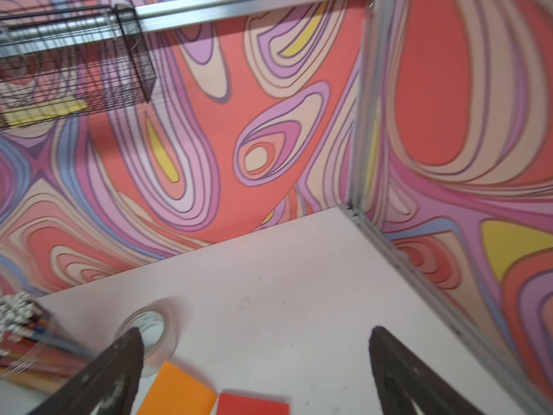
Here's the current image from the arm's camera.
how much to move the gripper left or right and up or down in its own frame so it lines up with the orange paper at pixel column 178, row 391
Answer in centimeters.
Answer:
Left: 13.1 cm and down: 31.8 cm.
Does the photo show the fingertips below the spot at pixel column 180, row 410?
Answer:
No.
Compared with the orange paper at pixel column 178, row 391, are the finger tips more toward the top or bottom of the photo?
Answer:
Top.
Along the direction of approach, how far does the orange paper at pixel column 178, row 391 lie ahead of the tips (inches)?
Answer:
~5.6 in.
